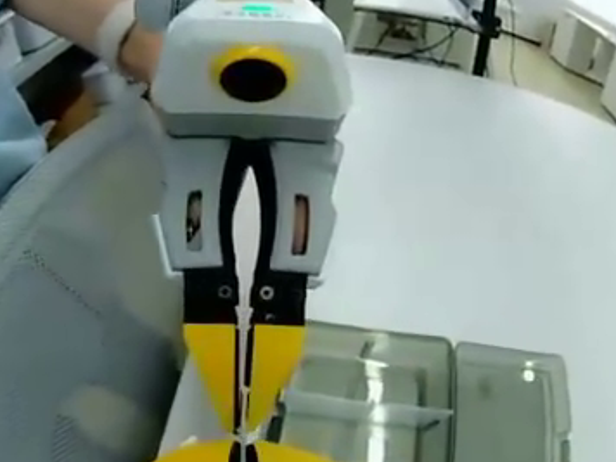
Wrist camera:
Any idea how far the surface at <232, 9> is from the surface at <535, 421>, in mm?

~308 millimeters

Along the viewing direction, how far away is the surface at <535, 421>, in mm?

I'd say 212 millimeters.

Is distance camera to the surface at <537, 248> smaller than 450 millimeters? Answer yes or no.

yes

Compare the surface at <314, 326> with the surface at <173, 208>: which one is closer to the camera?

The surface at <173, 208> is nearer.

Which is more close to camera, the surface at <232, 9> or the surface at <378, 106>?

The surface at <232, 9> is nearer.

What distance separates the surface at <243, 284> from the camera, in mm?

316 millimeters from the camera.

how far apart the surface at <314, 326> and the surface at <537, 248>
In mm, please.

My estimate is 289 millimeters.

